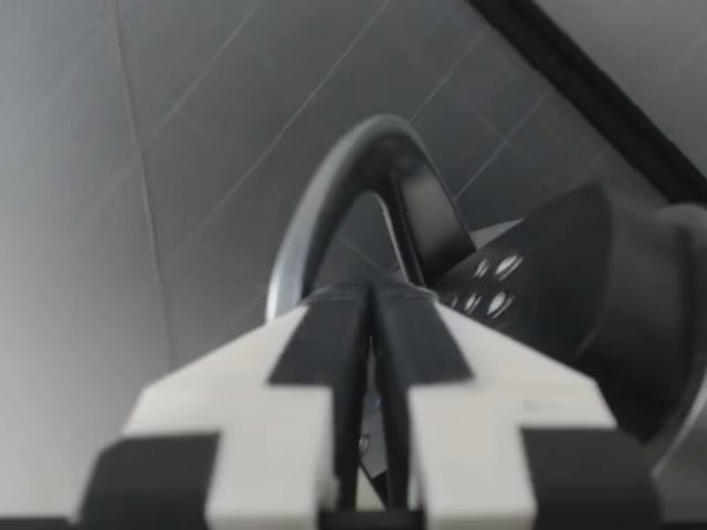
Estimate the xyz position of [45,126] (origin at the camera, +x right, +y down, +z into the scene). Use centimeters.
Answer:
(-16.9, -6.9, 36.1)

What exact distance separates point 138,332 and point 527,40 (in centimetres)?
26.5

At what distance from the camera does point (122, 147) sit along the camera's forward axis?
36.7 cm

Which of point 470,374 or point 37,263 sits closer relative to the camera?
point 470,374

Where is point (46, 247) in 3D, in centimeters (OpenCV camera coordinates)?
(-17.6, -0.7, 37.7)

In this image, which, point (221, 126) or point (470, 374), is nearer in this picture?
point (470, 374)

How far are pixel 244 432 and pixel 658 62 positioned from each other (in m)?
0.372

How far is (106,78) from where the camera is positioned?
1.174 feet

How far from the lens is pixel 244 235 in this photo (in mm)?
385

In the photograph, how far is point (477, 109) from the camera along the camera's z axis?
0.380 meters

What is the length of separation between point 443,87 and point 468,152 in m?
0.039

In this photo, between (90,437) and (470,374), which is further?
(90,437)

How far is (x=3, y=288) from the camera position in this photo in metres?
0.381

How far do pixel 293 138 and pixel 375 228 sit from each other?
0.065 m

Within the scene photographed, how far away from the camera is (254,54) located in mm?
360

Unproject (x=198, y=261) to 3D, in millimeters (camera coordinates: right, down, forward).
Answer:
(-97, 0, 386)

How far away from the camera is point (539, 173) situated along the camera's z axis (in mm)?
399

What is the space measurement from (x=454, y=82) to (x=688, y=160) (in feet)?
0.449

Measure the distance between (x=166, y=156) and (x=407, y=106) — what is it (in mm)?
130

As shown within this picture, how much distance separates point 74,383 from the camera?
1.308ft

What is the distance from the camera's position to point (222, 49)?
0.358 m
